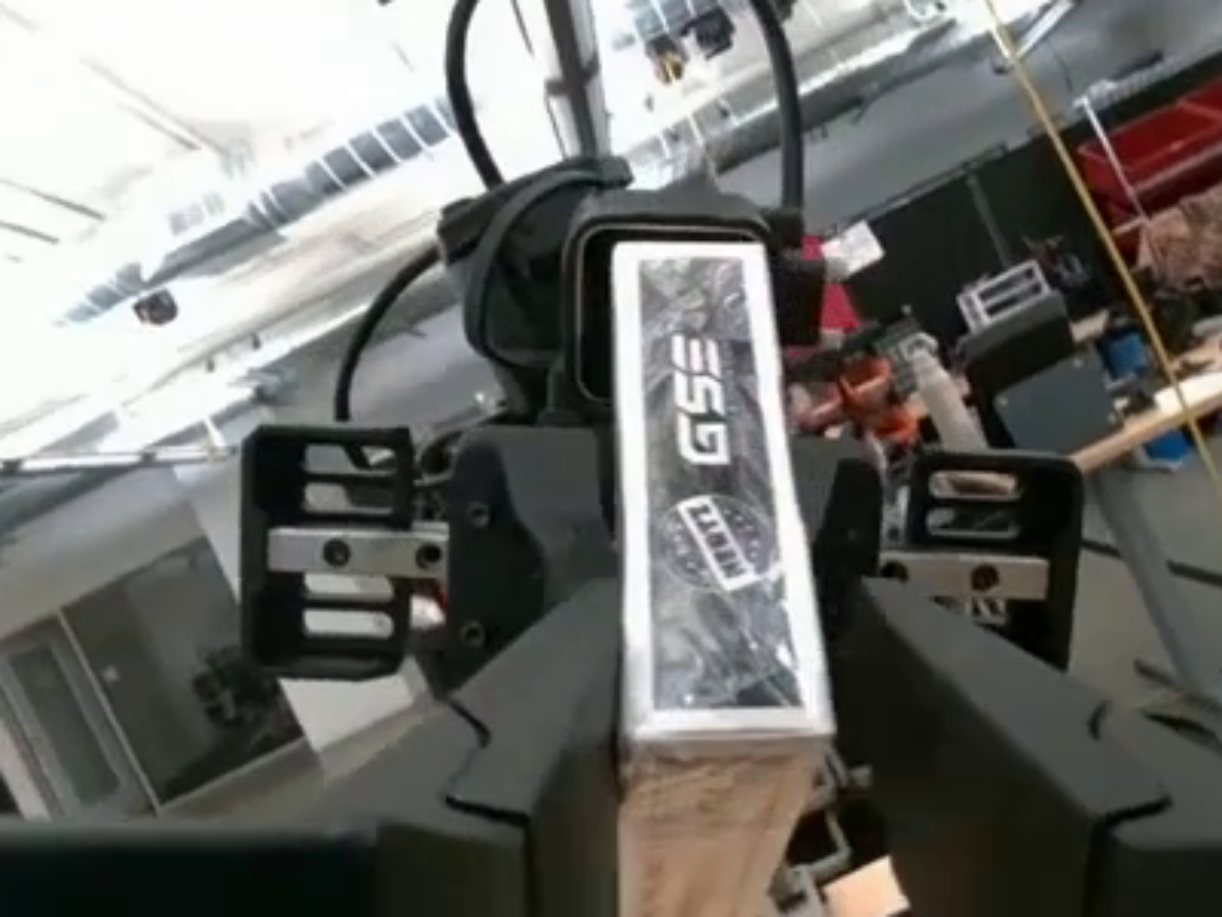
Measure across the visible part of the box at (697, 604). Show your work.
Physical size ≈ 1.8 cm
Edges: (624, 605), (814, 603)
Size in pixels = √((814 - 624)² + (605 - 603)²) = 190 px
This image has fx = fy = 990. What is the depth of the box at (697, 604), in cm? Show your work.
Depth = focal length · physical size / size in pixels = 990 · 1.8 / 190 = 9.4 cm
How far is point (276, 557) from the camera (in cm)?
21.7
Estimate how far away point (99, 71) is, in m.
3.34
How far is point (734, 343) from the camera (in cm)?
11.0
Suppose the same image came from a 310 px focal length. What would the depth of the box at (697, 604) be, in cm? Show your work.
Depth = focal length · physical size / size in pixels = 310 · 1.8 / 190 = 2.9 cm
